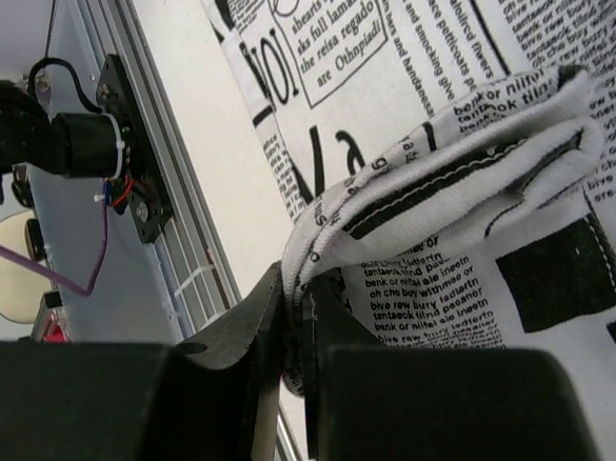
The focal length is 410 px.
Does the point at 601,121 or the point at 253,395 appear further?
the point at 601,121

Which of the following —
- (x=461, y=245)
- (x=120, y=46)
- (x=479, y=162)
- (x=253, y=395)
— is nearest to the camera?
(x=253, y=395)

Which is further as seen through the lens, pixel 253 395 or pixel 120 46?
pixel 120 46

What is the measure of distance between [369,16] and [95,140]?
0.297m

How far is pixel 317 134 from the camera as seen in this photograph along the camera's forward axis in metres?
0.218

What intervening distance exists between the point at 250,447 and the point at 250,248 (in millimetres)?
212

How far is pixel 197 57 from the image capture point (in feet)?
1.022

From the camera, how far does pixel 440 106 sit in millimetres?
166

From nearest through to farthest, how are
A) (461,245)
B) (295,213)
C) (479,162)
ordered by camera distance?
(479,162), (461,245), (295,213)

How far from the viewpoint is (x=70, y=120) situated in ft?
1.219

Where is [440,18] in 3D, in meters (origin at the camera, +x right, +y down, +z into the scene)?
(0.052, -0.083, 0.158)

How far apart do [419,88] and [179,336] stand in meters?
0.315

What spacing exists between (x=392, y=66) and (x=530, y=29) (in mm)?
58

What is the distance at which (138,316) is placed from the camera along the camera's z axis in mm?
471

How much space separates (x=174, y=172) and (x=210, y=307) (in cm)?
12.4

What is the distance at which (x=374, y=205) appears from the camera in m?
0.124

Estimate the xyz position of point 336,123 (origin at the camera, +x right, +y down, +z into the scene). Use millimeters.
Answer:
(14, -54, 208)

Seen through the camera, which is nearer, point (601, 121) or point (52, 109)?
point (601, 121)

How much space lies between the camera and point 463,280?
0.146 meters

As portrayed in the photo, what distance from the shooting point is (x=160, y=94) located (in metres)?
0.367

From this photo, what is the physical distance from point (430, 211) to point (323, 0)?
0.138 meters

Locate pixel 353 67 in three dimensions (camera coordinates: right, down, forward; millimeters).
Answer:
(22, -78, 196)

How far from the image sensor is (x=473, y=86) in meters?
0.154
